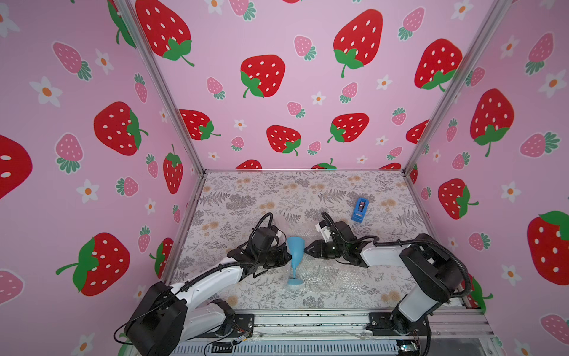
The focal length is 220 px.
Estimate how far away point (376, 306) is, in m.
0.796
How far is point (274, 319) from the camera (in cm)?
77.8
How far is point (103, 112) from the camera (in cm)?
62.7
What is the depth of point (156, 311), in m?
0.468
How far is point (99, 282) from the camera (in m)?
0.616
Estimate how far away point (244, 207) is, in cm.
108.5
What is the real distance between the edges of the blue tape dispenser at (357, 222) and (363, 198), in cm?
12.0
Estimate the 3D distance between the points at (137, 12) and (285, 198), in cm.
88.3
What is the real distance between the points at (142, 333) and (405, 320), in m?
0.679
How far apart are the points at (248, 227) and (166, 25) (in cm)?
81.9
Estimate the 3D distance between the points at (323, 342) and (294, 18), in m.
1.101
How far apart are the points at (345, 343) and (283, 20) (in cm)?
111.3
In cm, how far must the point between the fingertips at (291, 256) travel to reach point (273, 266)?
10.0
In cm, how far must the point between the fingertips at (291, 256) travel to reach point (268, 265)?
13.2
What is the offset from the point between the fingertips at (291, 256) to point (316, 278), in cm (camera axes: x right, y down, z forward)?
9.6, 9.3, 1.8
